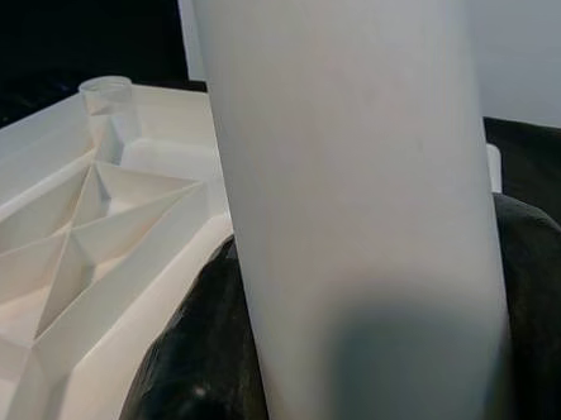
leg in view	YES
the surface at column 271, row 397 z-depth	0.066 meters
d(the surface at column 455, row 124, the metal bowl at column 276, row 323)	not in the image
